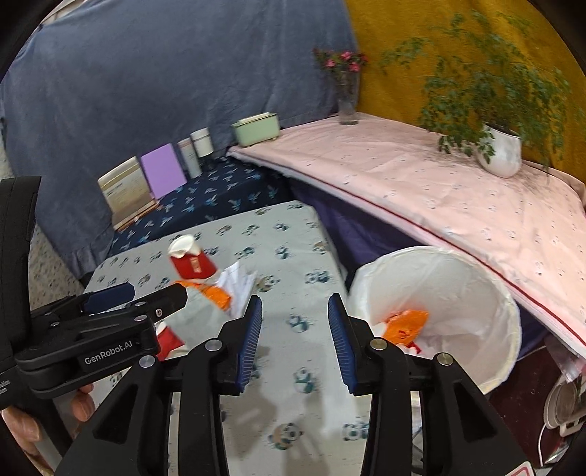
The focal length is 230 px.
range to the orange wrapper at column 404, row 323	39.4 cm
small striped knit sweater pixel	small striped knit sweater not found
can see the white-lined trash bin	yes
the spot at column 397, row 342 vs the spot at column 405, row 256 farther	the spot at column 397, row 342
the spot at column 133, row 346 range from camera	8.1 cm
